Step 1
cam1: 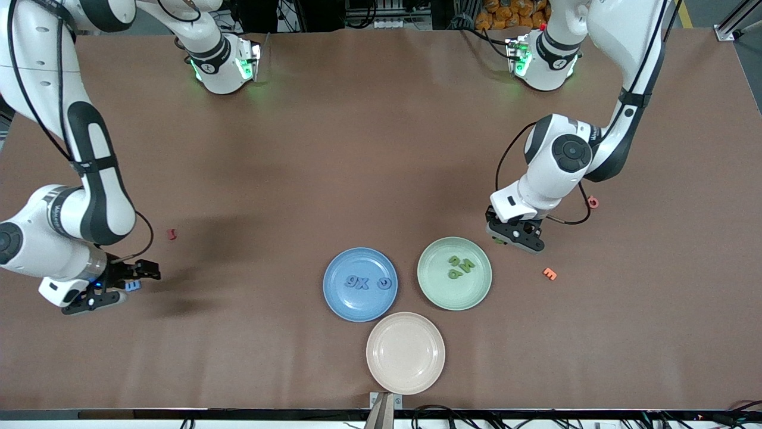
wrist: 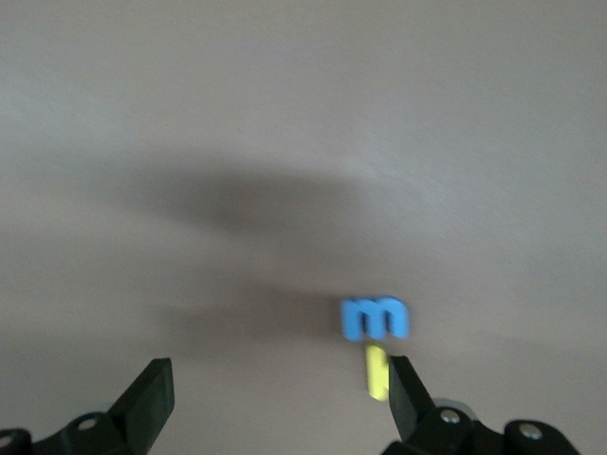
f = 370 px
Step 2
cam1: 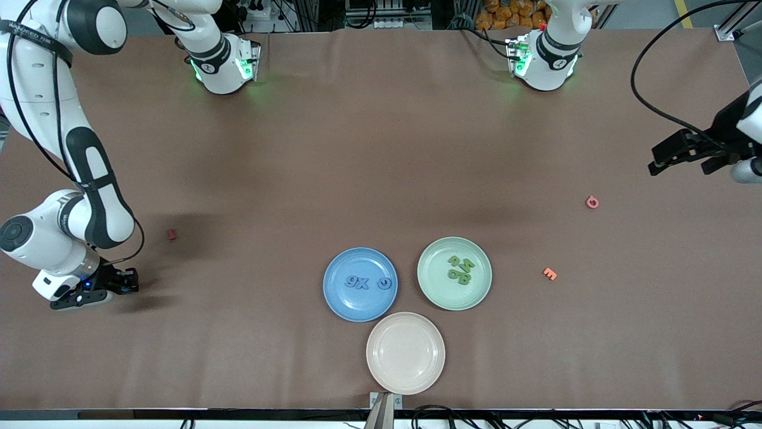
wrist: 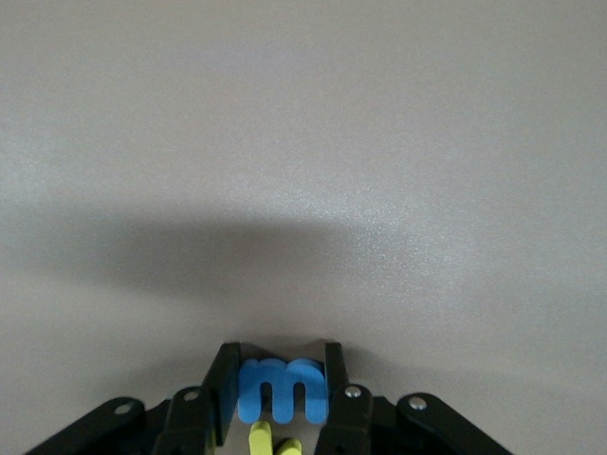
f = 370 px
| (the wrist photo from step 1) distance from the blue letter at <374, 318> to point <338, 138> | 10.6 centimetres. |
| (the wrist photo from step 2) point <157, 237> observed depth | 15.5 centimetres. |
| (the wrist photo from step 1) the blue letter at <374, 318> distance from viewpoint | 21.3 centimetres. |
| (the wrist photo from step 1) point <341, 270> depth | 21.9 centimetres. |
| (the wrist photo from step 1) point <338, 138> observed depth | 21.1 centimetres. |
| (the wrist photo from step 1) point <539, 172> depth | 20.7 centimetres. |
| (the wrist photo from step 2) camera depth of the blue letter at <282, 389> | 14.1 centimetres. |
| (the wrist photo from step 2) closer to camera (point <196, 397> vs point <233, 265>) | Point <196, 397>. |
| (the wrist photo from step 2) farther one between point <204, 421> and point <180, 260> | Point <180, 260>. |
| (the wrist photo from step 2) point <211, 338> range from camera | 15.5 centimetres. |
